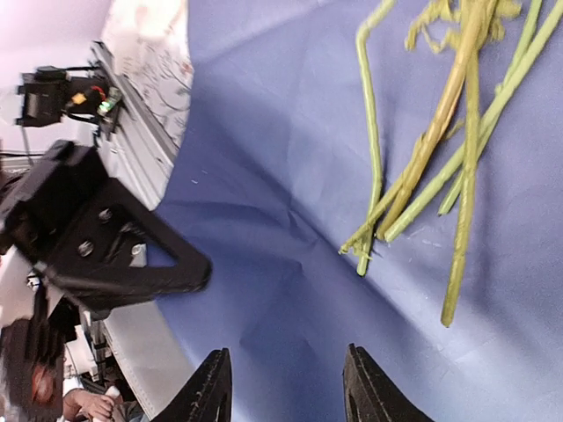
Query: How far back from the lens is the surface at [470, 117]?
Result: I'd say 10.7 centimeters.
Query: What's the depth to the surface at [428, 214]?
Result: That's 13.0 centimeters.
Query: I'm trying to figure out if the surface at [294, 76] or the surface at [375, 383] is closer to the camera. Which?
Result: The nearer one is the surface at [375, 383].
